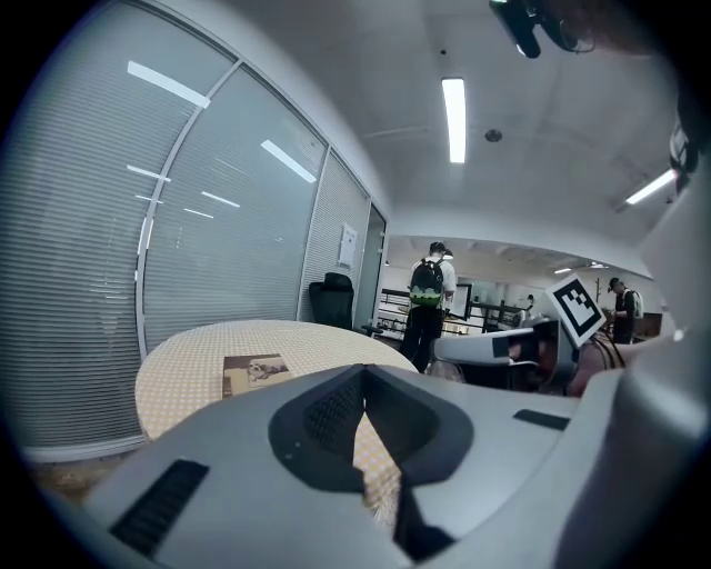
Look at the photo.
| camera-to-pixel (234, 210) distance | 0.80 meters. |
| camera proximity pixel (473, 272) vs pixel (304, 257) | Pixel (304, 257). |
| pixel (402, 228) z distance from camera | 3.12 meters. |
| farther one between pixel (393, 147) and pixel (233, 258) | Pixel (393, 147). |
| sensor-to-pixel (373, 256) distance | 3.04 meters. |
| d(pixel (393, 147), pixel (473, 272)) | 3.04 meters. |
